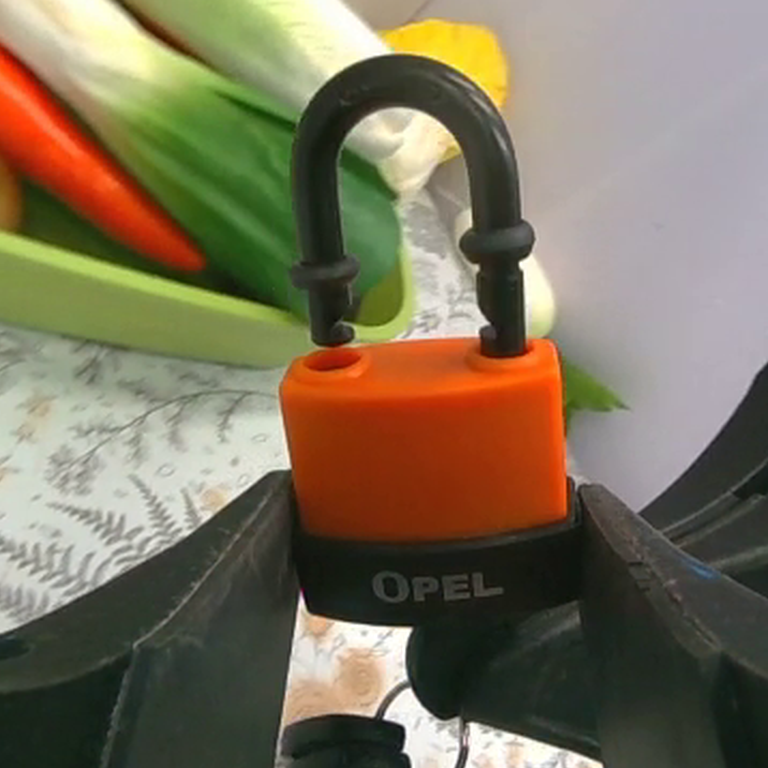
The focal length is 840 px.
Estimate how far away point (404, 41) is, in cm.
69.9
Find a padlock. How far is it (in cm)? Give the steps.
Location: (427, 455)
Endpoints: (384, 57), (445, 612)
Apparent size = √((445 − 384)² + (612 − 57)²) = 558 px
Physical size ≈ 8.1 cm
Depth = focal length × physical size ÷ apparent size = 840 × 8.1 ÷ 558 = 12.2 cm
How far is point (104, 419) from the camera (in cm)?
40.5
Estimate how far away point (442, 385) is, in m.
0.12
